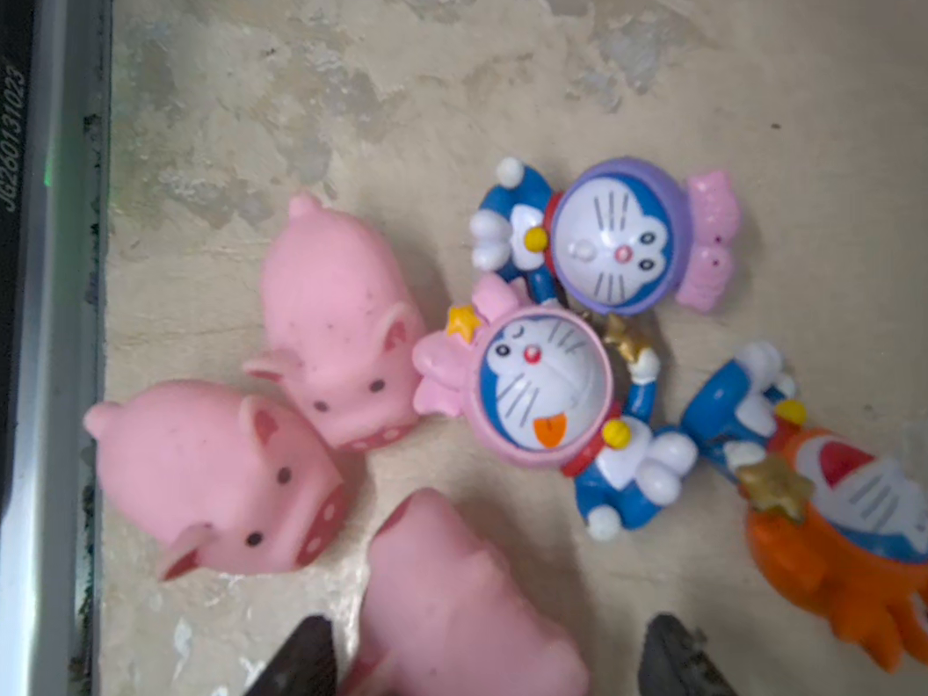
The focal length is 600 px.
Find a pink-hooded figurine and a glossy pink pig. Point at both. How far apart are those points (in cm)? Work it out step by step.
Pink-hooded figurine: at (538, 395), depth ≈ 10.3 cm
Glossy pink pig: at (474, 677), depth ≈ 9.1 cm
Offset across the image ≈ 4.0 cm
Depth offset = 10.3 − 9.1 = 1.2 cm
Distance = √(offset across the image² + depth offset²) = √(4.0² + 1.2²) = 4.2 cm
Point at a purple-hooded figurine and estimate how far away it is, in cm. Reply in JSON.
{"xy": [615, 238], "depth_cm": 10.9}
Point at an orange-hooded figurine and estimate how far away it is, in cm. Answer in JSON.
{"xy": [852, 531], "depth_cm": 9.0}
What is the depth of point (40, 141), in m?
0.172
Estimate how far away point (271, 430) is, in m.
0.113
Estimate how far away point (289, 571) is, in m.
0.117
